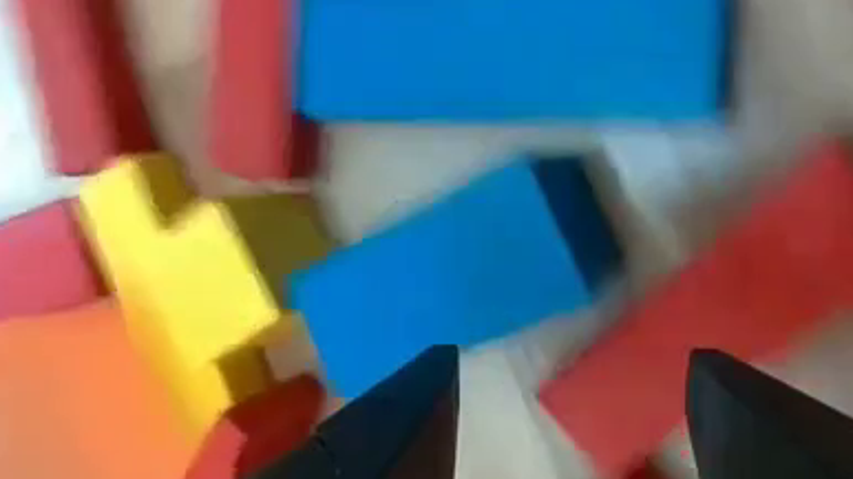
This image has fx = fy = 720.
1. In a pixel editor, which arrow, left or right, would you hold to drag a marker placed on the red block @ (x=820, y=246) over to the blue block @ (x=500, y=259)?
left
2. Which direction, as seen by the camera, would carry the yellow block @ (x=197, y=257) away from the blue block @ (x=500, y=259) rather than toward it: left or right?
left
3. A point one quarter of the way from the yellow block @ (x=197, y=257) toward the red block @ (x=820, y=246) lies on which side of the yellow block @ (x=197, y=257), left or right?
right
